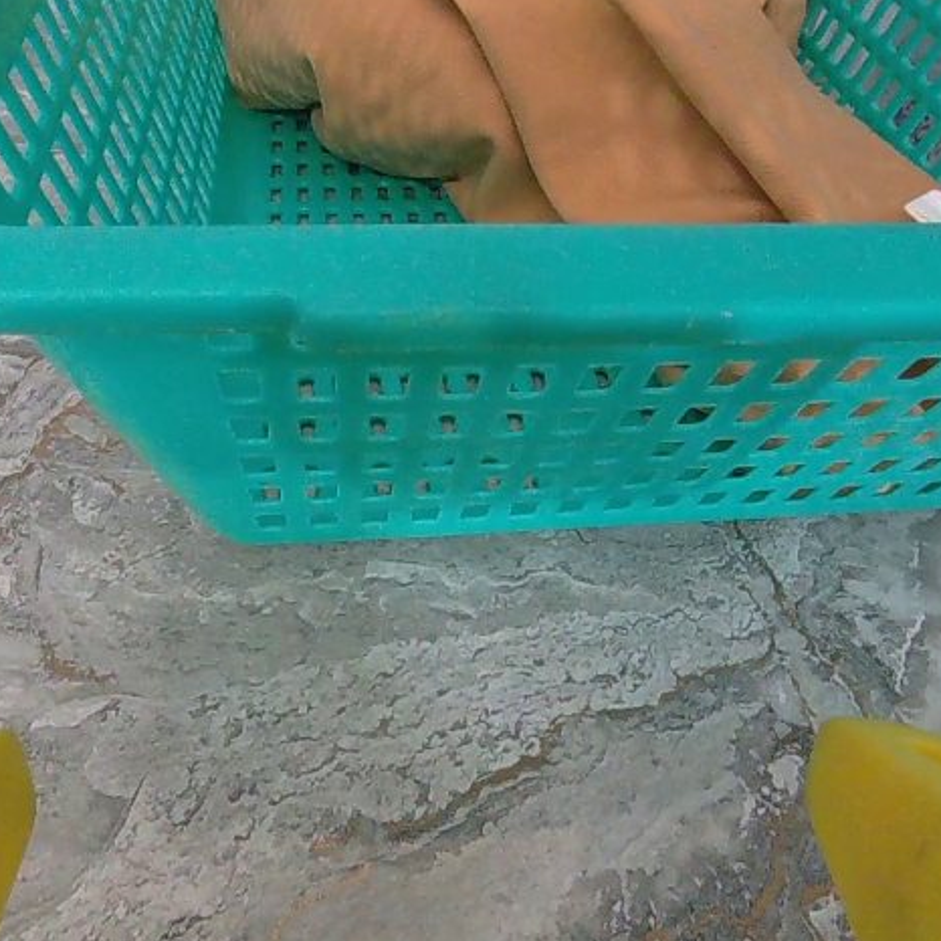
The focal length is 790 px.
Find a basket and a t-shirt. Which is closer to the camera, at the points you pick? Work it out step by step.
Basket: at (431, 285), depth ≈ 7.9 cm
T-shirt: at (572, 91), depth ≈ 21.5 cm
Depths: 7.9 < 21.5
Closer to the camera: basket
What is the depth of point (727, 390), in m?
0.123
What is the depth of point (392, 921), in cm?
13.6
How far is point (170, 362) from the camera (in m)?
0.103
